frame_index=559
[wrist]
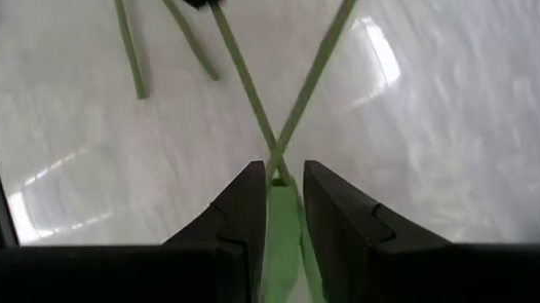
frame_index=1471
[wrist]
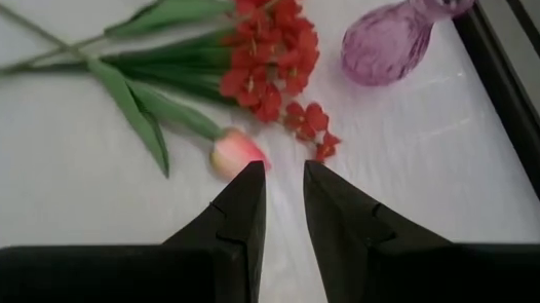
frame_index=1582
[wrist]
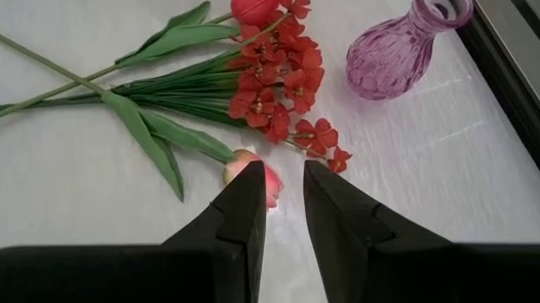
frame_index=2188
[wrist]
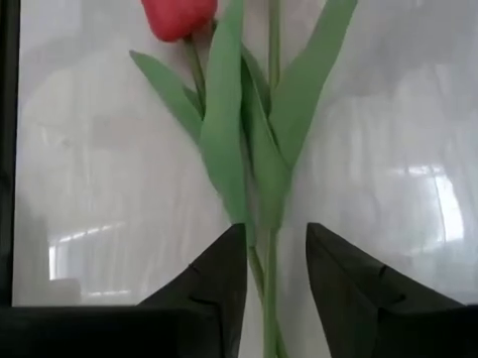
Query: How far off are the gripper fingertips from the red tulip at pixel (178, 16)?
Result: Approximately 10.0 centimetres
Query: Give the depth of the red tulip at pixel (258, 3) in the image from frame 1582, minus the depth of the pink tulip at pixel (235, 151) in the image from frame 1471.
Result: 5.5 centimetres
